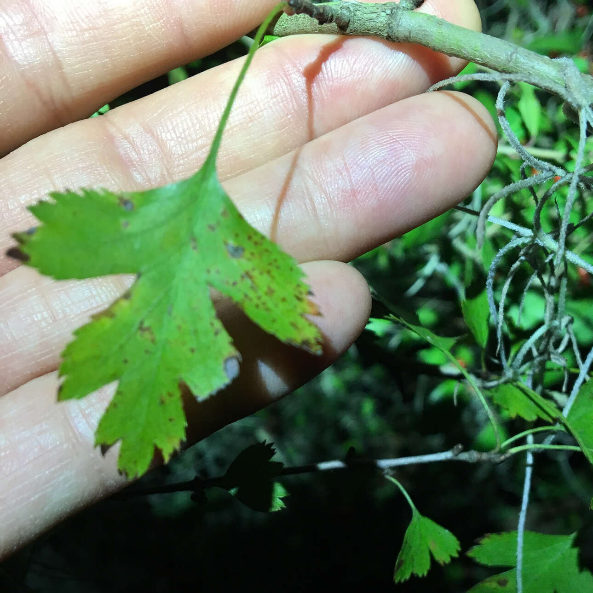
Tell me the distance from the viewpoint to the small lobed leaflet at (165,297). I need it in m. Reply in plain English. The z-distance from the camera to the small lobed leaflet at (165,297) is 0.115 m.
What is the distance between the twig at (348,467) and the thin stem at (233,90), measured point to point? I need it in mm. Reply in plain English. A straight line from the twig at (348,467) to the thin stem at (233,90) would be 69 mm long.
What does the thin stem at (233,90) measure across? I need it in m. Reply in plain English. The real width of the thin stem at (233,90) is roughly 0.001 m.
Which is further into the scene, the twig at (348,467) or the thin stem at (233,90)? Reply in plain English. Between the twig at (348,467) and the thin stem at (233,90), the greater distance from the camera belongs to the twig.
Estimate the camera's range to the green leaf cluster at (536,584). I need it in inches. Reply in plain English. In camera coordinates, the green leaf cluster at (536,584) has a depth of 6.0 in.
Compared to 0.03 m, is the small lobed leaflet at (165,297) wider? Yep
